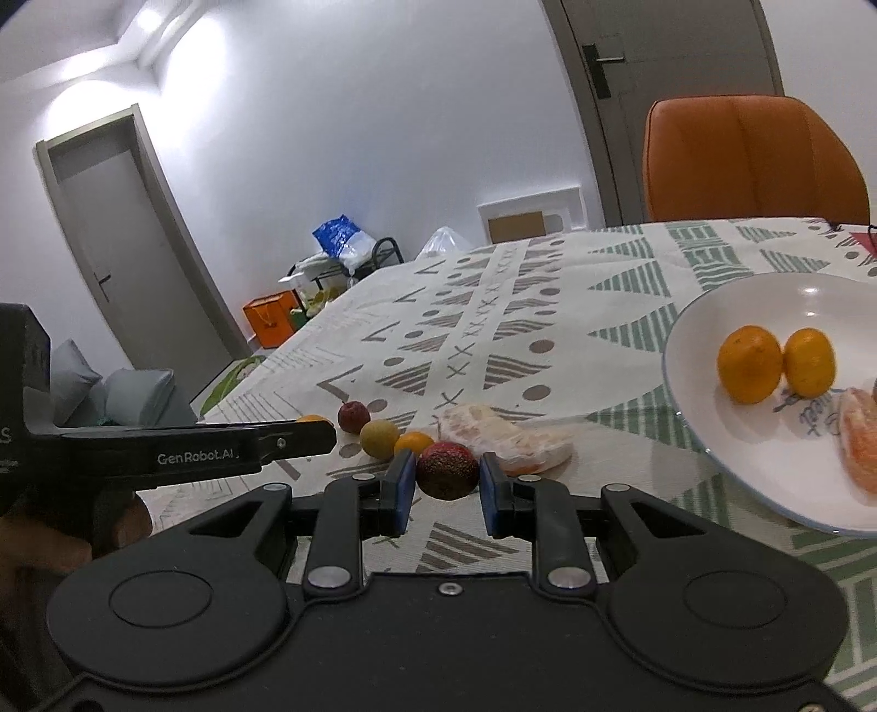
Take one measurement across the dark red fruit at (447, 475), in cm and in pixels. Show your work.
Actual size: about 2.0 cm
Opposite edges: (447, 441), (447, 500)
Size in the image = 500 - 441 = 59 px
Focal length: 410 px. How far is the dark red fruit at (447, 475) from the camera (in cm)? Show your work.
Distance from the camera = focal length * actual size / size in the image = 410 * 2.0 / 59 = 13.9 cm
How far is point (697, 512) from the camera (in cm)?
15.4
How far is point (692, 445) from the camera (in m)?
0.186
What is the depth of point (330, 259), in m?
1.986
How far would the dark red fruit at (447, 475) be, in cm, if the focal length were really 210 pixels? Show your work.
Distance from the camera = focal length * actual size / size in the image = 210 * 2.0 / 59 = 7.1 cm
